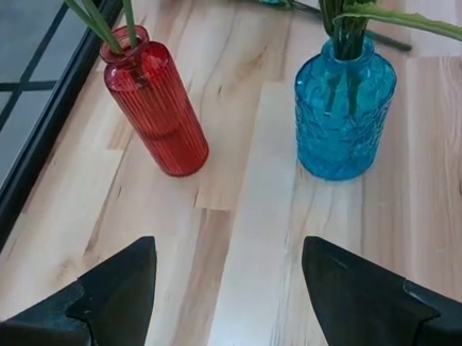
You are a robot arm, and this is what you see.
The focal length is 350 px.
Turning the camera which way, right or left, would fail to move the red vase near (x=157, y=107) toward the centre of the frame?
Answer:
Right.
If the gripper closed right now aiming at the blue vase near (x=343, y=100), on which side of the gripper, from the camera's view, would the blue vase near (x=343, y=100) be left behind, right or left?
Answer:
Right.
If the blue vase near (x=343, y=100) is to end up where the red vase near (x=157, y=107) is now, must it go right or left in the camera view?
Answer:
Left.
